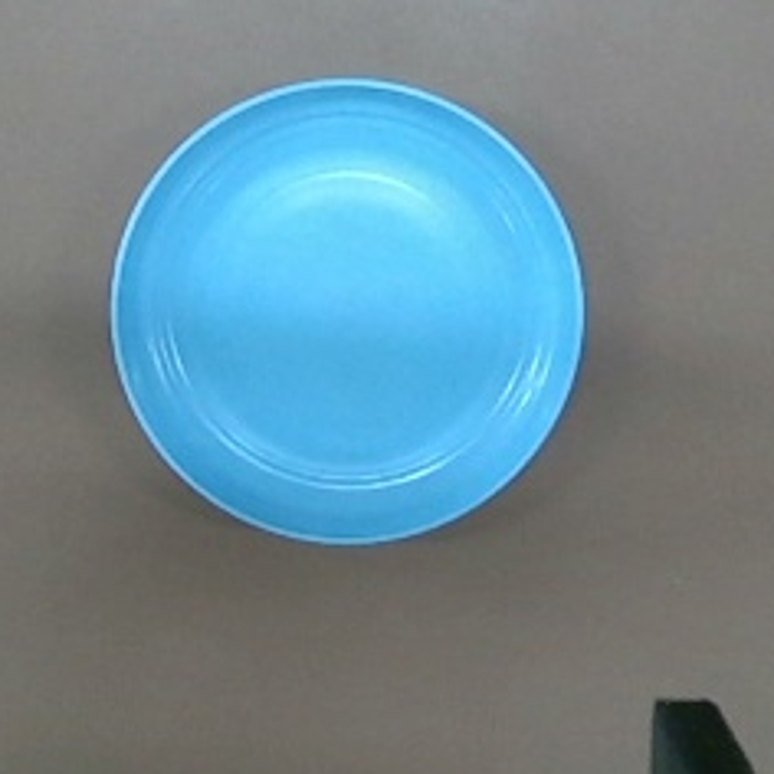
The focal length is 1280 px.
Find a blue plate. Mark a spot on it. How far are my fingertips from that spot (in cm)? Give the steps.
Where the fingertips would meet: pixel (281, 728), depth ≈ 16.4 cm
Blue plate: pixel (346, 290), depth ≈ 54.9 cm
Ahead = object depth - fingertip depth = 54.9 - 16.4 = 38.5 cm
Right of the fingertips ≈ 0.4 cm
Down from the fingertips ≈ -4.4 cm
Straight-line distance = √(ahead² + right² + down²) = √(38.5² + 0.4² + (-4.4)²) = 38.8 cm
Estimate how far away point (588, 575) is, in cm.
57.1
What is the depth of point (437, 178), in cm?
54.2
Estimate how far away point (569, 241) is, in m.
0.524
